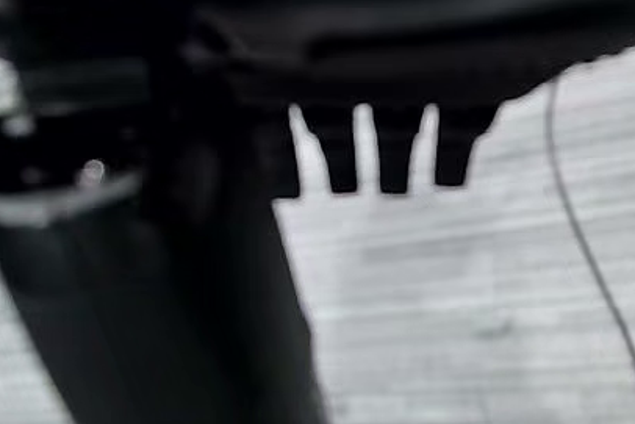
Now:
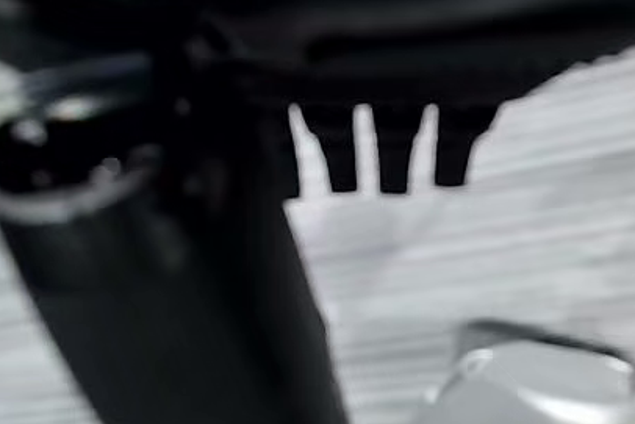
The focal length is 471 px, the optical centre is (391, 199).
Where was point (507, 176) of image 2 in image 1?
[415, 248]
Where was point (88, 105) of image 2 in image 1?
moved
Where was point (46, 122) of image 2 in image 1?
on the gripper
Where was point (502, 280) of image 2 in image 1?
[402, 354]
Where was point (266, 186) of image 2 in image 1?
on the gripper
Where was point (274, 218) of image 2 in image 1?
on the gripper
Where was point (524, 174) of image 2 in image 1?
[430, 248]
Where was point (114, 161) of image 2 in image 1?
on the gripper
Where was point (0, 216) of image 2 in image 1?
on the gripper
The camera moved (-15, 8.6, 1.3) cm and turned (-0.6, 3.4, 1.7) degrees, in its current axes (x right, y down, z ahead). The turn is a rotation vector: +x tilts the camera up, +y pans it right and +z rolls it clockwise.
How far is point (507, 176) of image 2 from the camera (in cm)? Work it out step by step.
In image 1: (415, 248)
Lens distortion: small
Corrected for the turn = (415, 248) rotated by (0.6, -3.4, -1.7) degrees = (388, 243)
Disparity in x = 388 - 507 = -119 px
Pixels from centre = 388 - 391 = -3 px
Depth = (focal length · move right - pixels from centre · move ahead) / disparity = (471 · (-15) - (-3) · 1.3) / (-119) = (-7065 - (-3.9)) / (-119) = -7061.1 / (-119) = 59.3 cm
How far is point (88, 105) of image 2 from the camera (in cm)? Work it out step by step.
In image 1: it moved, so can't triangulate
Depth ≈ 5.3 cm
